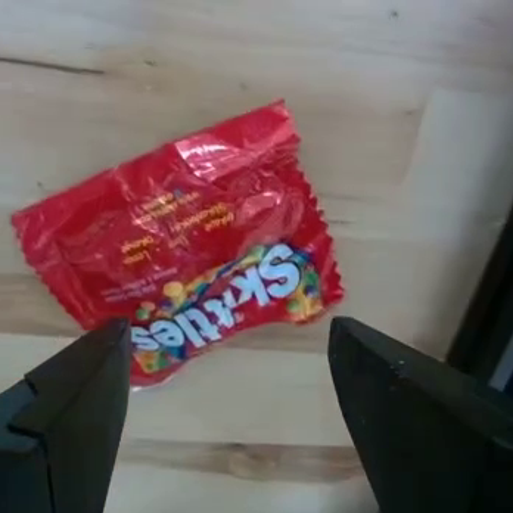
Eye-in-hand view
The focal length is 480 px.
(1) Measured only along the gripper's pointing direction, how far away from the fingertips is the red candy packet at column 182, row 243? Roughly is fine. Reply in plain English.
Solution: In the gripper's forward direction, the gap from the tips to the red candy packet at column 182, row 243 measures 3 cm.
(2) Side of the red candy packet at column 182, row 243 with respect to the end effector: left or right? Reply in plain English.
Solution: The side of the gripper that the red candy packet at column 182, row 243 is on is the left.
